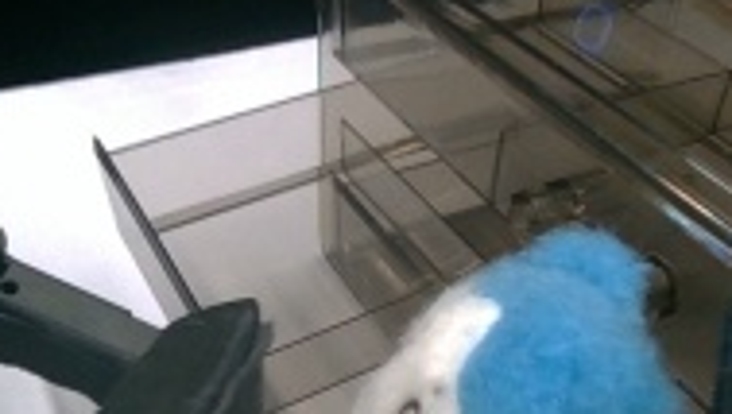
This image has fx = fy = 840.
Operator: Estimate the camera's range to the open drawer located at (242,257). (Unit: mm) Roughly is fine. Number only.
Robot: 275
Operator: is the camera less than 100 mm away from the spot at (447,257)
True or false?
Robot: false
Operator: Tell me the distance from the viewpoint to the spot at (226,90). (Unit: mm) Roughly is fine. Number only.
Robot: 371
